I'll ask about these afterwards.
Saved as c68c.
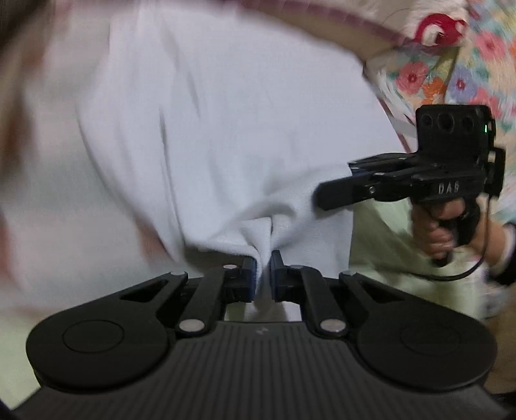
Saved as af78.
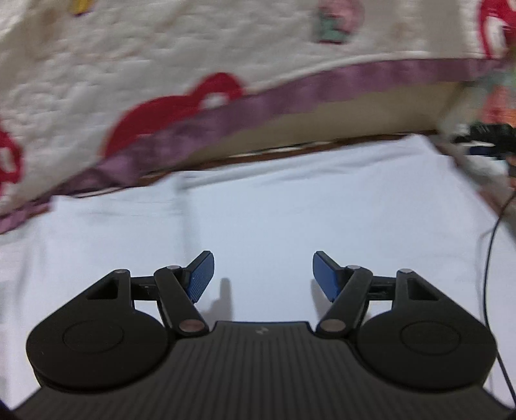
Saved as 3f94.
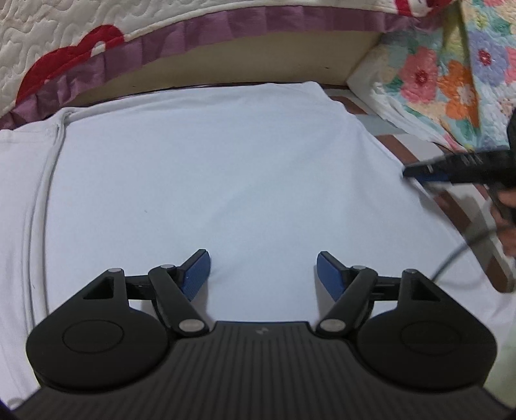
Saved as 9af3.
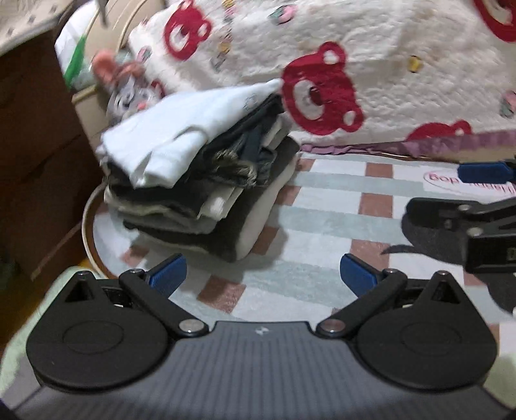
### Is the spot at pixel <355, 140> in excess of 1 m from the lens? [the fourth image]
Nope.

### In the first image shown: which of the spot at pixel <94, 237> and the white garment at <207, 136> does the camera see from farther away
Of the spot at pixel <94, 237> and the white garment at <207, 136>, the camera is farther from the white garment at <207, 136>.

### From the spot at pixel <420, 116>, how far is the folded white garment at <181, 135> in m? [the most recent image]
The folded white garment at <181, 135> lies at a distance from the spot at pixel <420, 116> of about 0.536 m.

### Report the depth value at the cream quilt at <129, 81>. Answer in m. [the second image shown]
The camera depth at the cream quilt at <129, 81> is 0.207 m.

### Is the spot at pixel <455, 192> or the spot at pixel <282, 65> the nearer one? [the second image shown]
Looking at the spot at pixel <455, 192> and the spot at pixel <282, 65>, the camera sits closer to the spot at pixel <282, 65>.

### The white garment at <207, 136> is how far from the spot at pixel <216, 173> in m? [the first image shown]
In the real scene, the spot at pixel <216, 173> and the white garment at <207, 136> are separated by 0.045 m, point to point.

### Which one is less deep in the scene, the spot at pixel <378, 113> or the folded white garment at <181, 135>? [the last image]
Between the spot at pixel <378, 113> and the folded white garment at <181, 135>, the one more in the foreground is the folded white garment at <181, 135>.

